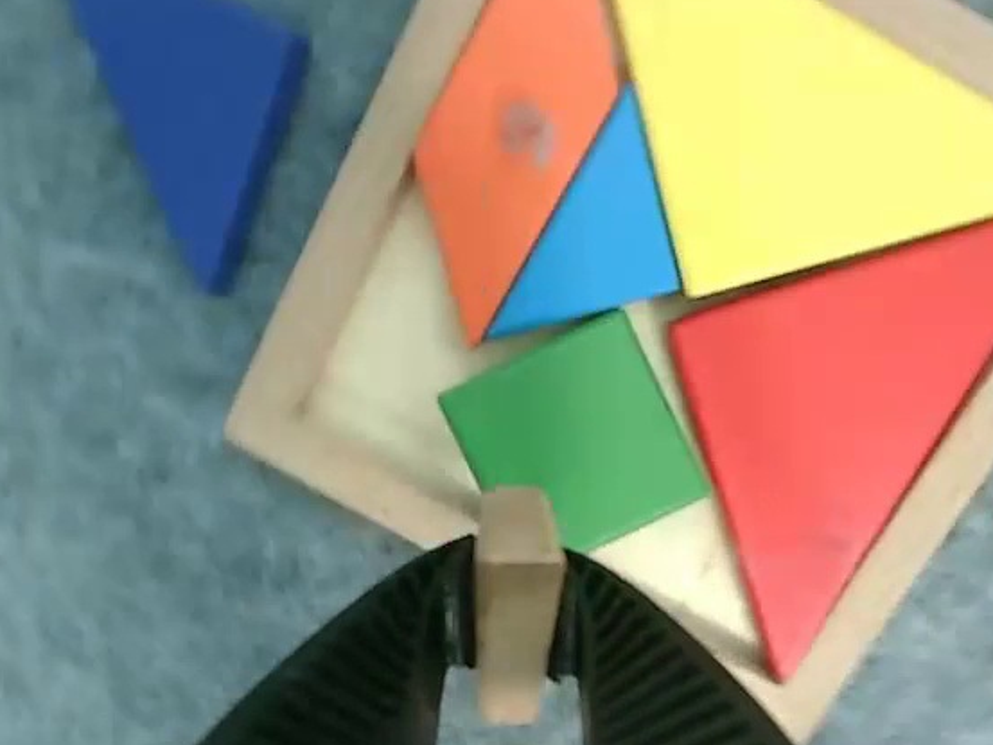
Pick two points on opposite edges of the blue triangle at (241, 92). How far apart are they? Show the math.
Physical size ≈ 3.3 cm
Opposite edges: (131, 142), (308, 63)
Apparent size = sqrt((308 - 131)^2 + (142 - 63)^2) = 194 px
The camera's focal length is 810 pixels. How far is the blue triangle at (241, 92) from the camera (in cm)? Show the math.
Distance from the camera = focal length * physical size / apparent size = 810 * 3.3 / 194 = 13.8 cm
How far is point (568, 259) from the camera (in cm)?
13.6
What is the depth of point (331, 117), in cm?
14.5
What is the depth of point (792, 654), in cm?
14.6
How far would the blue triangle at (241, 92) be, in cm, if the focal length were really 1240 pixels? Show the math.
Distance from the camera = focal length * physical size / apparent size = 1240 * 3.3 / 194 = 21.1 cm
